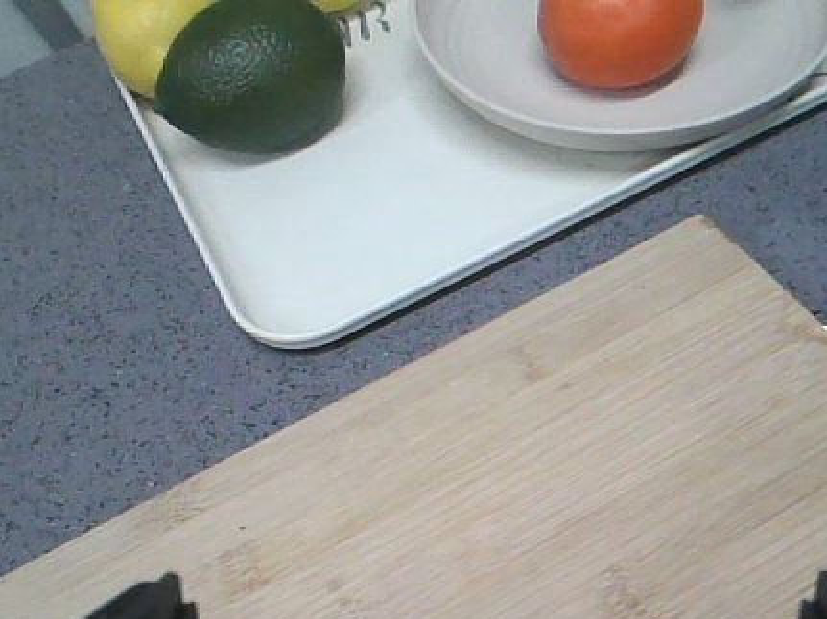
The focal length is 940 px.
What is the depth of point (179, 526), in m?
0.327
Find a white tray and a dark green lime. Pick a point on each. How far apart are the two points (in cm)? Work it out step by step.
White tray: pixel (327, 238), depth ≈ 41.7 cm
Dark green lime: pixel (254, 68), depth ≈ 40.8 cm
Difference across the image ≈ 7.7 cm
Depth difference = 41.7 − 40.8 = 0.9 cm
Straight-line distance = √(difference across the image² + depth difference²) = √(7.7² + 0.9²) = 7.8 cm
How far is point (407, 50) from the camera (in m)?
0.486
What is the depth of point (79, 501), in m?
0.357
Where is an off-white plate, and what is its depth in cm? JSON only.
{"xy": [756, 48], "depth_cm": 45.0}
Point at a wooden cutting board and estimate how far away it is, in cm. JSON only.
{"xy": [501, 589], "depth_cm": 30.0}
